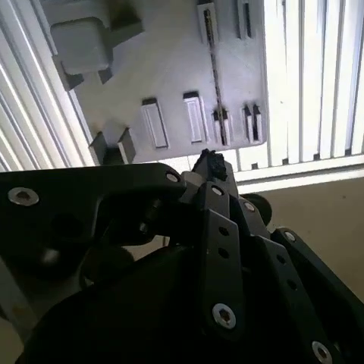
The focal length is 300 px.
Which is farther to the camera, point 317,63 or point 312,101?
point 312,101

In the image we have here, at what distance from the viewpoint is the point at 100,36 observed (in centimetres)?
18.1

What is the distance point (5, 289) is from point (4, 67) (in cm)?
34.3

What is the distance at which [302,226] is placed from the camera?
1431 millimetres

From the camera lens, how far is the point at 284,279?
3.16 inches

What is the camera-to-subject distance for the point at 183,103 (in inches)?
13.21

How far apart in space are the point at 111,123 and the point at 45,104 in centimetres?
7.8

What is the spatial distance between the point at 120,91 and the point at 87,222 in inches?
11.23

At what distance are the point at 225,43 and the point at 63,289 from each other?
0.958 feet

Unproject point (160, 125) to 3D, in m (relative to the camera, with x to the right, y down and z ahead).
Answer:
(-0.023, -0.065, 0.346)

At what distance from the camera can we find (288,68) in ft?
1.037

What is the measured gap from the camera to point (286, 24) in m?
0.294

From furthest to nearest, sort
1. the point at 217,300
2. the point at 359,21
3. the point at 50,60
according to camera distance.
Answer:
the point at 50,60
the point at 359,21
the point at 217,300

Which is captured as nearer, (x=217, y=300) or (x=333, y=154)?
(x=217, y=300)

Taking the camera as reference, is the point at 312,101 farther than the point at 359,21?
Yes

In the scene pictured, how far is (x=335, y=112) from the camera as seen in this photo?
1.114ft

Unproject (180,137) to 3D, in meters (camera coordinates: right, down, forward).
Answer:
(-0.001, -0.053, 0.357)

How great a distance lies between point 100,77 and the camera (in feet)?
0.961

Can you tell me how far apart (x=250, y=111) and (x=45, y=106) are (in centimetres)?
23.7

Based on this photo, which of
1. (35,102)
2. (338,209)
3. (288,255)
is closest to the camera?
(288,255)

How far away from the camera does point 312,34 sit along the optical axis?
296 millimetres

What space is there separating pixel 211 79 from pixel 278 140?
113 millimetres

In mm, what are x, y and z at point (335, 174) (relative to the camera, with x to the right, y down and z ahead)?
(202, -9, 379)
